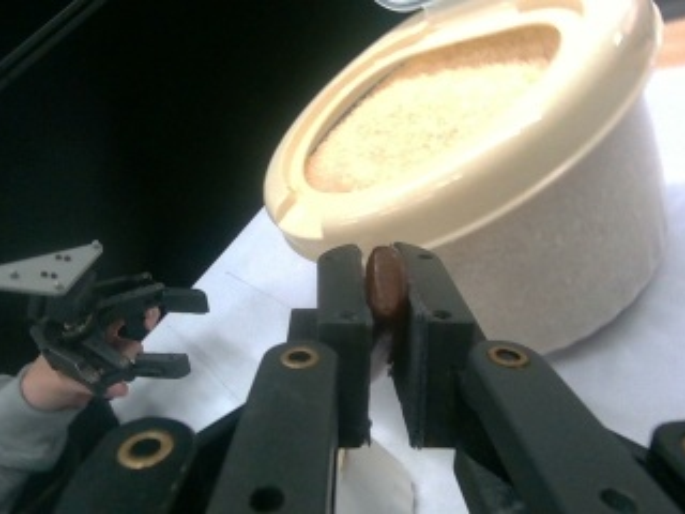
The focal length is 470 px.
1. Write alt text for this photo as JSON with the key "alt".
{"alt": "A black gripper holds a brown object near a round, cream-rimmed container of grains, with another gripper at left."}
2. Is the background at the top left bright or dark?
Very dark
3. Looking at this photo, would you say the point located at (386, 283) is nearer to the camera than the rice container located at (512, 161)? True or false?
True
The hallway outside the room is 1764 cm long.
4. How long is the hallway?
The hallway is 1764 cm long.
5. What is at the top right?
A round container of grains
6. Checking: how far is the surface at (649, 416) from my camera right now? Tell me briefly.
That's 215 millimeters.
